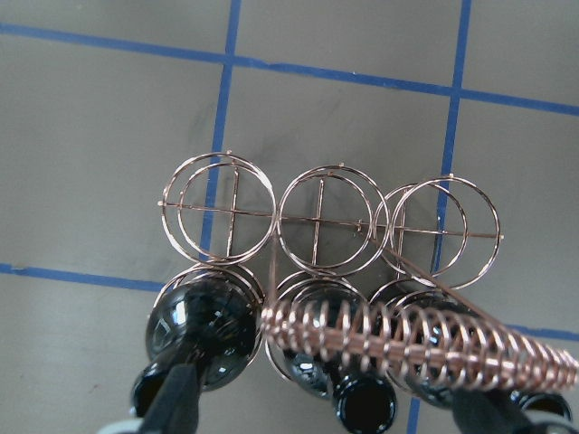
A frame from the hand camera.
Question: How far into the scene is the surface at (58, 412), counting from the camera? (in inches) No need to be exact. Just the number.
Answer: 17

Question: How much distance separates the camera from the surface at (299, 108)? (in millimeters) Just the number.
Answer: 425

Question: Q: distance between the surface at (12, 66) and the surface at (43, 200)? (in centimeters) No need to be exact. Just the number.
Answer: 14

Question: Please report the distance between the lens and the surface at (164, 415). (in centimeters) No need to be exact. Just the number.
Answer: 11

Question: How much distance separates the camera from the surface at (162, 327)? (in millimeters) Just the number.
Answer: 252

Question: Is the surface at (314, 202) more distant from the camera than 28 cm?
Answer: Yes.

